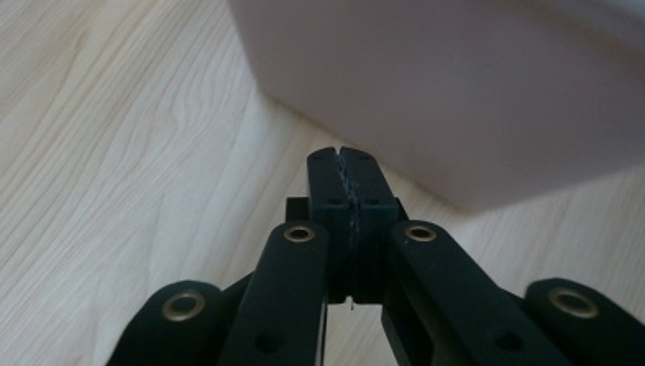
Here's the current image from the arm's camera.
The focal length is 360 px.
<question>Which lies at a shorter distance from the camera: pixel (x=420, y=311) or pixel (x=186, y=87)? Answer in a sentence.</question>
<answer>Comparing pixel (x=420, y=311) with pixel (x=186, y=87), the nearer to the camera is pixel (x=420, y=311).</answer>
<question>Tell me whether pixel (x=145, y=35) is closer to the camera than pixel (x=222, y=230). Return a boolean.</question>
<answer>false</answer>
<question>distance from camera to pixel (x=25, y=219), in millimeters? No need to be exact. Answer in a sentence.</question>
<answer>The camera sees pixel (x=25, y=219) at a depth of 170 millimeters.</answer>
